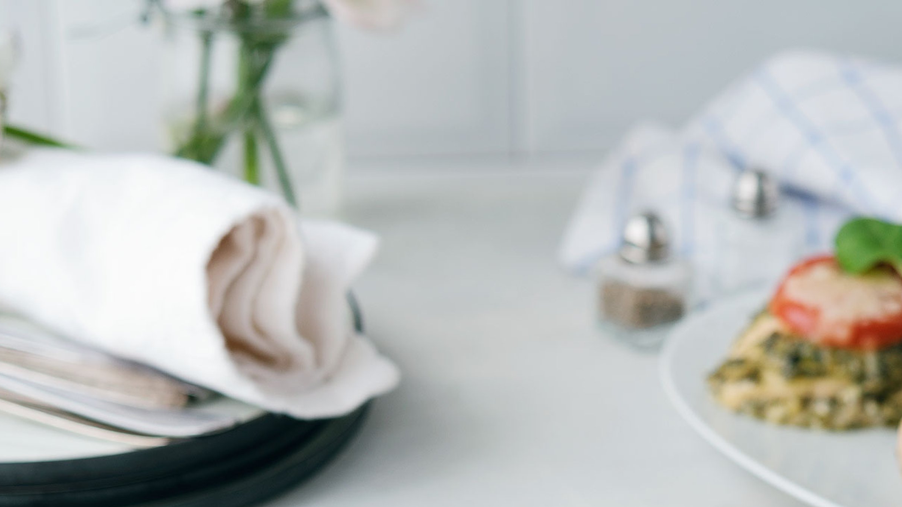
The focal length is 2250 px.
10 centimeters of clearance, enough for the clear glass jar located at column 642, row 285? yes
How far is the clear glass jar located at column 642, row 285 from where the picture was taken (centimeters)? 111.8 centimeters from the camera.
